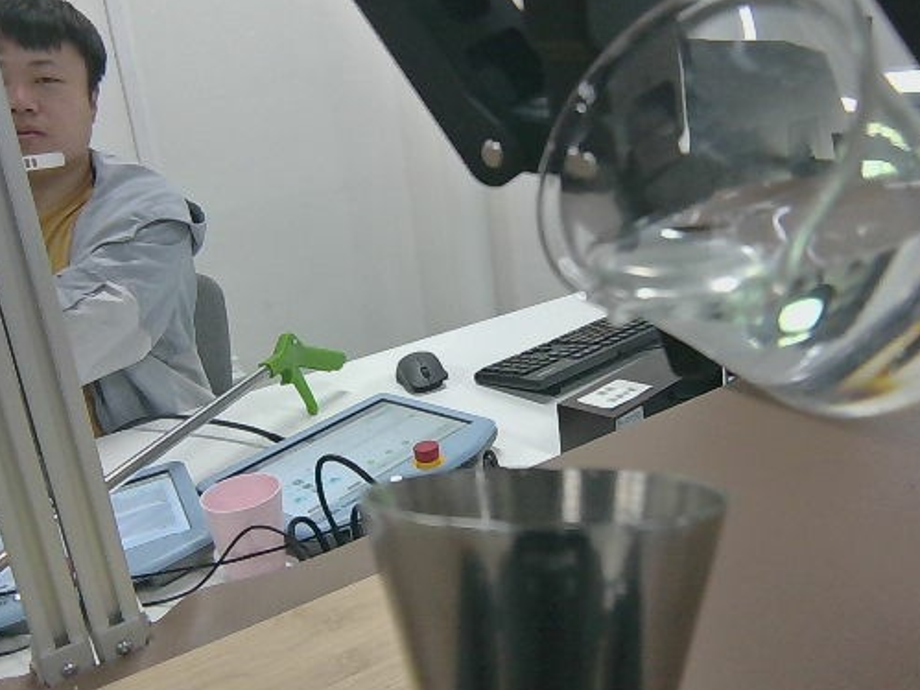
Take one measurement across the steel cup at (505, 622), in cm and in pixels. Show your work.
Real size ≈ 4.5 cm
Edges: (395, 622), (695, 622)
Apparent size = 695 - 395 = 300 px
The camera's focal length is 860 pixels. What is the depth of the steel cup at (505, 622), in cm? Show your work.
Depth = focal length · real size / apparent size = 860 · 4.5 / 300 = 12.9 cm
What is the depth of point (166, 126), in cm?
236.4
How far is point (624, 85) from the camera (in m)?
0.169
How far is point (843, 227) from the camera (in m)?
0.153
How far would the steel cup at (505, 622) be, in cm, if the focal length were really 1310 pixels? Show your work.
Depth = focal length · real size / apparent size = 1310 · 4.5 / 300 = 19.6 cm
